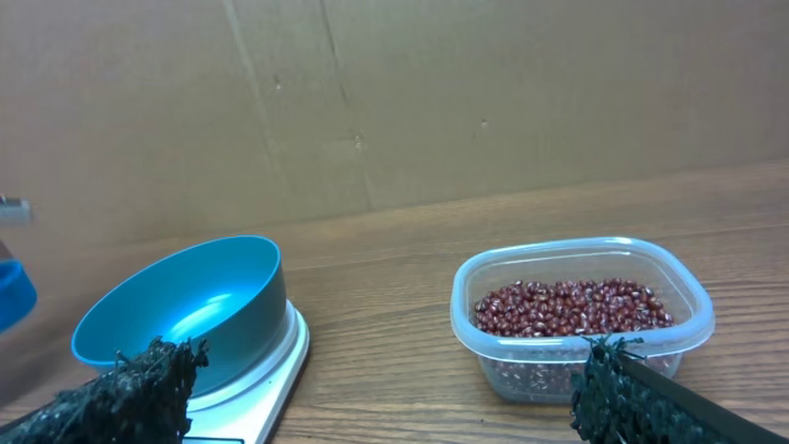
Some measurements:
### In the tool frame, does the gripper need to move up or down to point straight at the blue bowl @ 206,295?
down

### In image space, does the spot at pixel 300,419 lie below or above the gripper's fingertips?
below

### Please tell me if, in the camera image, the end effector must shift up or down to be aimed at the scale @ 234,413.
down

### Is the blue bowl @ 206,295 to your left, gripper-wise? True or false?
true

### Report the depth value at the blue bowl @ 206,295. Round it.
41 cm

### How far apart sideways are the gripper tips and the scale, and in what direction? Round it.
12 cm left

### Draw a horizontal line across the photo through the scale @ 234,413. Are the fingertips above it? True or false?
true

